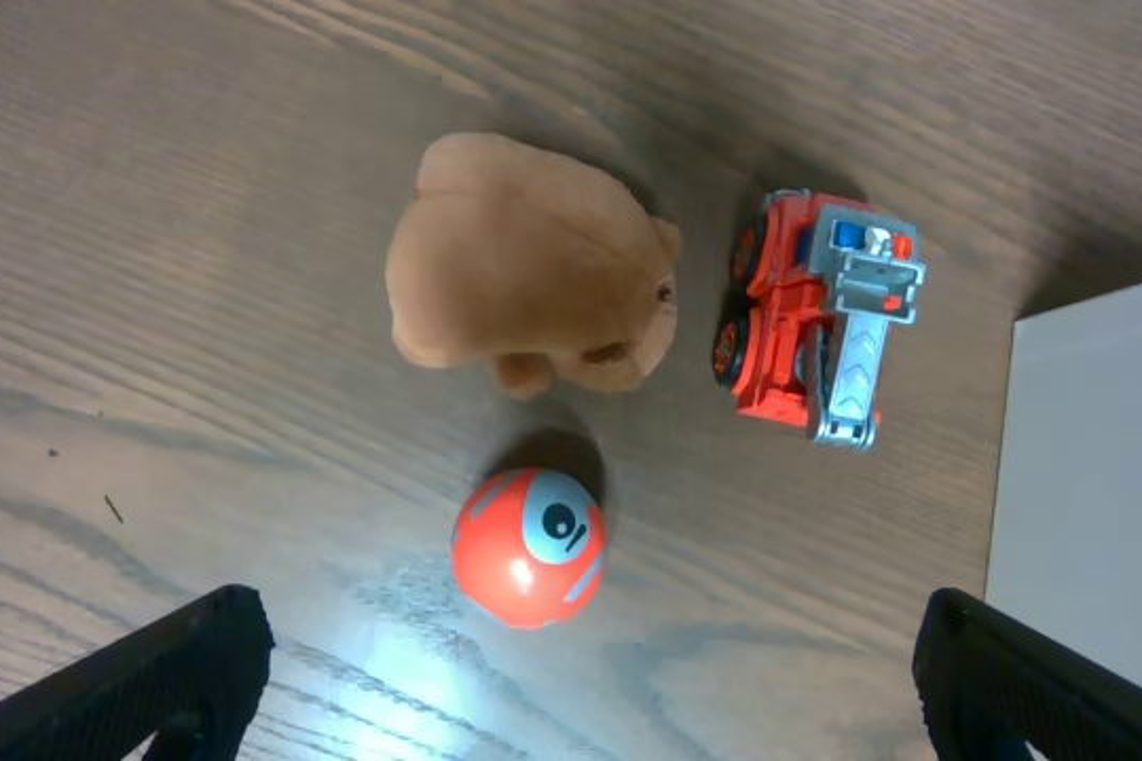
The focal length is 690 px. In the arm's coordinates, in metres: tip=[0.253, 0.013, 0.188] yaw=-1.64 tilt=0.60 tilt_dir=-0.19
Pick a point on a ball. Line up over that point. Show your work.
Ball: pixel (529, 548)
Where the gripper would land: (542, 536)
Offset right in the picture ~ -0.005 m
Offset up in the picture ~ -0.004 m
Picture right, in the arm's axes = (cos(yaw), sin(yaw)) = (cos(-1.64), sin(-1.64)) = (-0.069, -0.998)
Picture up, in the arm's axes = (-sin(yaw), cos(yaw)) = (0.998, -0.069)
Move = offset right * picture right + offset up * picture up = -0.005 * (-0.069, -0.998) + (-0.004) * (0.998, -0.069) = (-0.004, 0.005) m
Goal = tip + move = (0.253, 0.013) + (-0.004, 0.005) = (0.249, 0.018) m
Length of the move = sqrt((-0.004)**2 + 0.005**2) = 0.006 m
Lined up before moving (within 0.02 m)? 0.006 < 0.02, so yes
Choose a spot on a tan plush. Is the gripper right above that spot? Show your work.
Tan plush: pixel (525, 263)
Where the gripper would land: (542, 536)
Offset right in the picture ~ -0.008 m
Offset up in the picture ~ 0.086 m
Picture right, in the arm's axes = (cos(yaw), sin(yaw)) = (cos(-1.64), sin(-1.64)) = (-0.069, -0.998)
Picture up, in the arm's axes = (-sin(yaw), cos(yaw)) = (0.998, -0.069)
Move = offset right * picture right + offset up * picture up = -0.008 * (-0.069, -0.998) + 0.086 * (0.998, -0.069) = (0.086, 0.002) m
Goal = tip + move = (0.253, 0.013) + (0.086, 0.002) = (0.339, 0.015) m
Length of the move = sqrt(0.086**2 + 0.002**2) = 0.086 m
Lined up (within 0.02 m)? 0.086 >= 0.02, so no
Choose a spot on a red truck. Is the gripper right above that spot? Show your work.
Red truck: pixel (821, 318)
Where the gripper would land: (542, 536)
Offset right in the picture ~ 0.097 m
Offset up in the picture ~ 0.077 m
Picture right, in the arm's axes = (cos(yaw), sin(yaw)) = (cos(-1.64), sin(-1.64)) = (-0.069, -0.998)
Picture up, in the arm's axes = (-sin(yaw), cos(yaw)) = (0.998, -0.069)
Move = offset right * picture right + offset up * picture up = 0.097 * (-0.069, -0.998) + 0.077 * (0.998, -0.069) = (0.070, -0.102) m
Goal = tip + move = (0.253, 0.013) + (0.070, -0.102) = (0.323, -0.089) m
Length of the move = sqrt(0.070**2 + (-0.102)**2) = 0.124 m
Lined up (within 0.02 m)? 0.124 >= 0.02, so no
